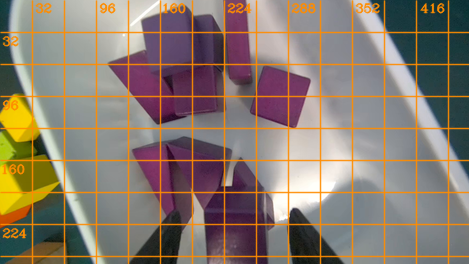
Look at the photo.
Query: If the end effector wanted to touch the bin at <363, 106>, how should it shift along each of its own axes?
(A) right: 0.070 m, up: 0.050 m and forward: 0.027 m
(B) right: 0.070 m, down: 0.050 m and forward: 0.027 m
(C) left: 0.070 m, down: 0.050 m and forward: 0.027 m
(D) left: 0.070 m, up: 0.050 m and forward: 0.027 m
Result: A
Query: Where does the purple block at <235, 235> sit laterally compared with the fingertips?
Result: right: 0.002 m
